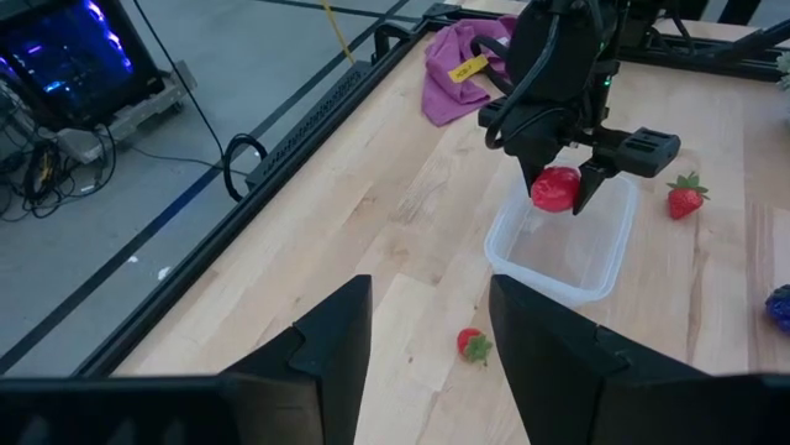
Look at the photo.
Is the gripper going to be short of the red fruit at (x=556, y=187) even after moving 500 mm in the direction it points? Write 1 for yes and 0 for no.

0

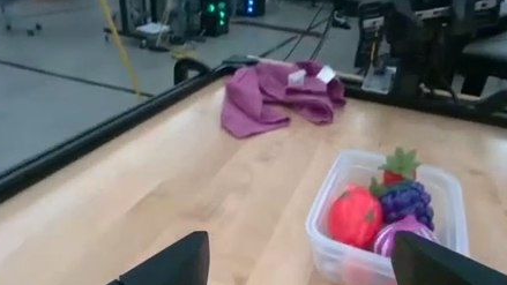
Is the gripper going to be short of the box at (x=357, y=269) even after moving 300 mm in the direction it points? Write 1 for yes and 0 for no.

0

